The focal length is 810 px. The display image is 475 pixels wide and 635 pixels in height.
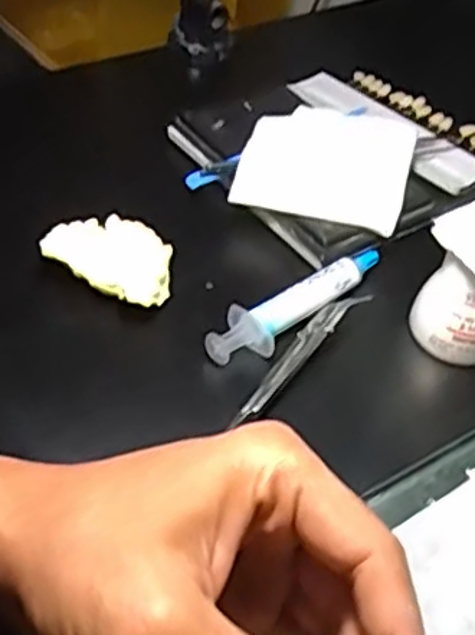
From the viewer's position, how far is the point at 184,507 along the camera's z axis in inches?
8.79

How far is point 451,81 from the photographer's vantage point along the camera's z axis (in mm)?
696

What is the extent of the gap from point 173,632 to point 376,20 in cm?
62.4

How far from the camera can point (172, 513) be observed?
22.2 centimetres

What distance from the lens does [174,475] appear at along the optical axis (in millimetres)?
231

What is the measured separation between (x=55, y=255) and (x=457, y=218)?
0.197 metres

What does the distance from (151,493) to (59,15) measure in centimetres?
78.9

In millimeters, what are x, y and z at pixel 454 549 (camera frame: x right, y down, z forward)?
(86, 92, 317)

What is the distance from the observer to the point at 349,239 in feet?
1.454

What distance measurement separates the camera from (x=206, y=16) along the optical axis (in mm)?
574

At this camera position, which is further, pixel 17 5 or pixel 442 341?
pixel 17 5

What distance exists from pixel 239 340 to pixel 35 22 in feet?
2.122

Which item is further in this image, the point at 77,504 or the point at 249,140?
the point at 249,140

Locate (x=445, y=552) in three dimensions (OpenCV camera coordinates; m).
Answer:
(0.082, 0.093, 0.316)

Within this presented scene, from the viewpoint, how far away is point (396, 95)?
1.882 ft

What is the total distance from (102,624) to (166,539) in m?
0.026

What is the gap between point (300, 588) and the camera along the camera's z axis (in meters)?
0.248

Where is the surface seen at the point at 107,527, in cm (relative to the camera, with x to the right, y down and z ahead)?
(-3.5, 5.6, 21.9)

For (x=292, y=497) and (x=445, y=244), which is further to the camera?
(x=445, y=244)

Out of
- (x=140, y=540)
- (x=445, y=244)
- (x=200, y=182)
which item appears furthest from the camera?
(x=200, y=182)

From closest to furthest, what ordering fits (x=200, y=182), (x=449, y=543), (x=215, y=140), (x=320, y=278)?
1. (x=449, y=543)
2. (x=320, y=278)
3. (x=200, y=182)
4. (x=215, y=140)

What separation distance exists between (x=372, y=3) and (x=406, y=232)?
329 millimetres

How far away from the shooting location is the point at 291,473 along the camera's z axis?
22.7cm
